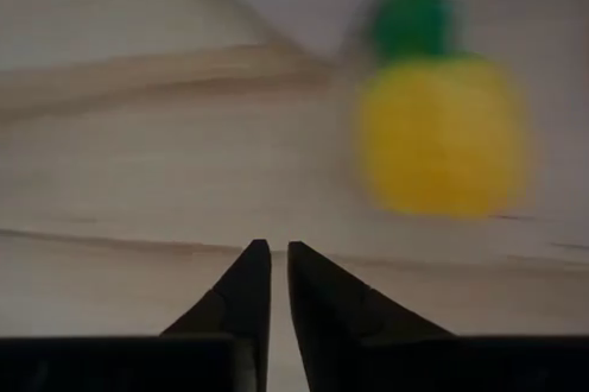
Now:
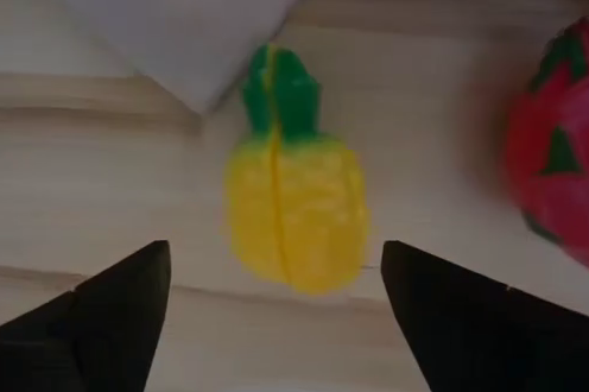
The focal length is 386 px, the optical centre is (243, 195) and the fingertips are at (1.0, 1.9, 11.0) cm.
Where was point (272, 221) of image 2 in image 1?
[428, 146]
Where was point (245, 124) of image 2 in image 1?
[376, 59]
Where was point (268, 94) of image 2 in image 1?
[404, 17]
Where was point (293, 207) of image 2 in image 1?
[451, 128]
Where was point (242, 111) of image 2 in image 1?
[371, 49]
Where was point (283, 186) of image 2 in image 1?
[436, 105]
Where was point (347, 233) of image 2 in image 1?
[510, 156]
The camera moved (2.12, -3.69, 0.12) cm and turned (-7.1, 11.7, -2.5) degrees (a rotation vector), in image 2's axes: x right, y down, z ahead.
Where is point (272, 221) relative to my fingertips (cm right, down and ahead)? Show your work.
Same point in image 1: (428, 146)
Lens distortion: small
Corrected for the turn = (428, 146) rotated by (7.1, -11.7, 2.5) degrees = (344, 108)
Parallax in y = 108 - 221 = -113 px
Pixels from centre = 108 - 195 = -87 px
Depth = (focal length × move down - pixels from centre × move ahead) / parallax = (386 × (-3.69) - (-87) × 0.12) / (-113) = (-1424.34 - (-10.44)) / (-113) = -1413.9 / (-113) = 12.5 cm
Right of the camera = (x - centre x) × depth / focal length = (272 - 243) × 12.5 / 386 = 0.9 cm
Down from the camera = (y - centre y) × depth / focal length = (221 - 195) × 12.5 / 386 = 0.8 cm
From the fingertips = (right, down, depth) - fingertips = (0.9, 0.8, 12.5) - (1.0, 1.9, 11.0) = (-0.1, -1.1, 1.5) cm
Would closing now pinch that exact spot? no
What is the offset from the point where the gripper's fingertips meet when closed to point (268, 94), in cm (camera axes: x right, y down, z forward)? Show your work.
Same point in image 1: (404, 17)
Lens distortion: small
Corrected for the turn = (404, 17) rotated by (7.1, -11.7, 2.5) degrees = (333, -25)
Parallax in y = -25 - 94 = -119 px
Pixels from centre = -25 - 195 = -220 px
Depth = (focal length × move down - pixels from centre × move ahead) / parallax = (386 × (-3.69) - (-220) × 0.12) / (-119) = (-1424.34 - (-26.4)) / (-119) = -1397.94 / (-119) = 11.7 cm
Right of the camera = (x - centre x) × depth / focal length = (268 - 243) × 11.7 / 386 = 0.8 cm
Down from the camera = (y - centre y) × depth / focal length = (94 - 195) × 11.7 / 386 = -3.1 cm
From the fingertips = (right, down, depth) - fingertips = (0.8, -3.1, 11.7) - (1.0, 1.9, 11.0) = (-0.2, -5.0, 0.7) cm
Would closing now pinch that exact spot? no
